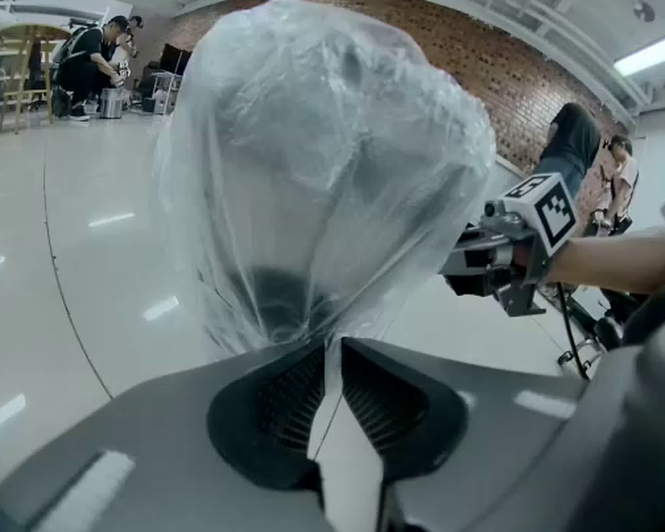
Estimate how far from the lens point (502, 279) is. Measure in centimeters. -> 19.1 centimeters
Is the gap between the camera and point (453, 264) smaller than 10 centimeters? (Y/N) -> N
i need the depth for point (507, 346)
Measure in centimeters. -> 49.1 centimeters
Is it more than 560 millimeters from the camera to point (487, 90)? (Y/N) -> Y
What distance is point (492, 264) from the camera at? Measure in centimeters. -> 17.6 centimeters
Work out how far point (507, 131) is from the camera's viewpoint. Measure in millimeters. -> 1382 millimeters
